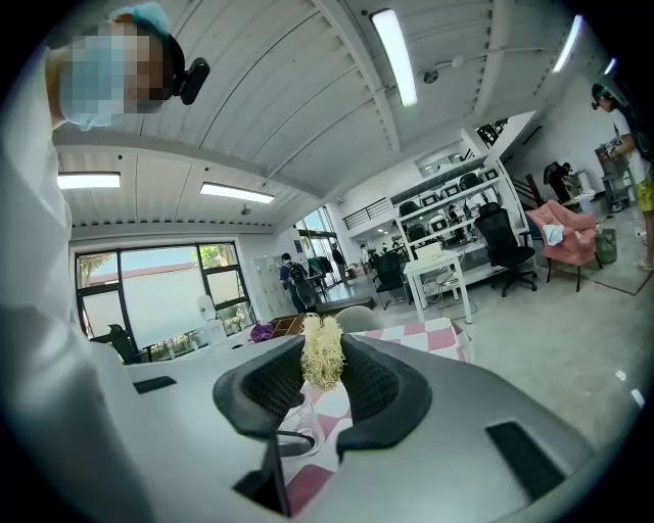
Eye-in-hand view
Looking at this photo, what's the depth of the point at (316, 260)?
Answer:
The camera is 16.4 ft from the point at (316, 260).
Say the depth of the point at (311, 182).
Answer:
Roughly 10.0 ft from the viewpoint.
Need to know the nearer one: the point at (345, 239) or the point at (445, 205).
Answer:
The point at (445, 205) sits closer.
